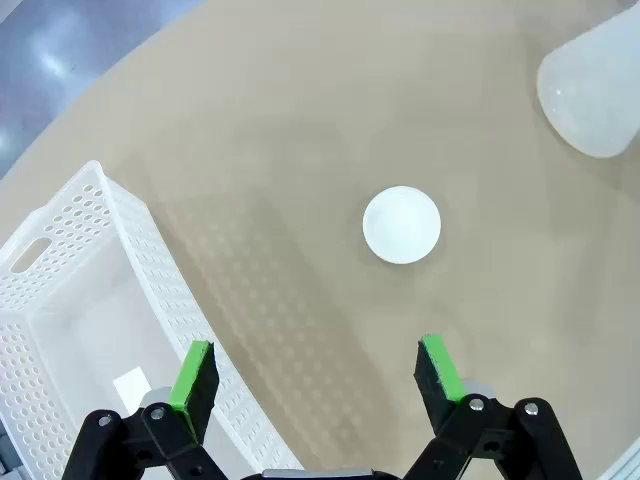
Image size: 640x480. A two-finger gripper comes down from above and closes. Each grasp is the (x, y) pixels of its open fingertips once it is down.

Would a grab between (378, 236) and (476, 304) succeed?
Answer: No

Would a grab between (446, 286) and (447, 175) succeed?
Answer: No

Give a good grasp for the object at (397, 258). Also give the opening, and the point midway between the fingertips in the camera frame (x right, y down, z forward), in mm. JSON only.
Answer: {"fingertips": [[357, 196], [444, 256]], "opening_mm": 75, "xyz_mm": [57, -14, 249]}

